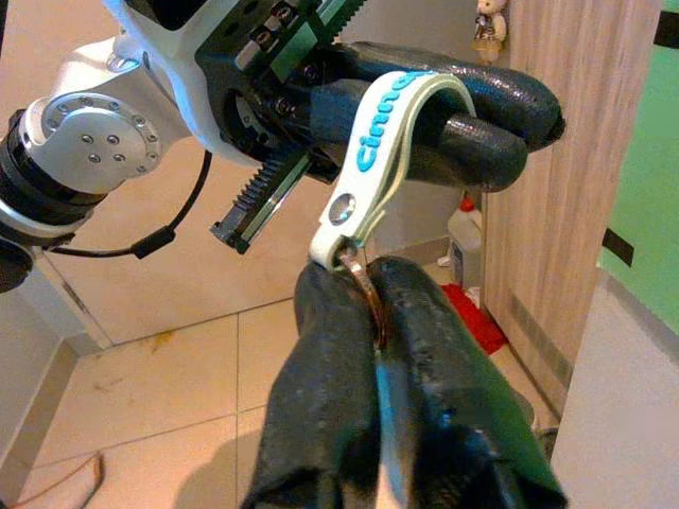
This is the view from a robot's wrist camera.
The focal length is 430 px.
(1) For the spot at (236, 353) and the spot at (188, 480), how much farther from the camera is the first in mm?
Solution: The gap is 247 mm.
(2) Guess how far the spot at (564, 233) is from the lens. Measure in mm.
Solution: About 670 mm.
(3) What distance separates the spot at (440, 86) from the camera in mm?
Solution: Somewhere near 94 mm.
(4) How far does the spot at (568, 300) lie from the point of view of this shot in mm?
Solution: 706 mm.
(5) How much distance separates the camera from the spot at (375, 474) in mm?
Solution: Around 62 mm.
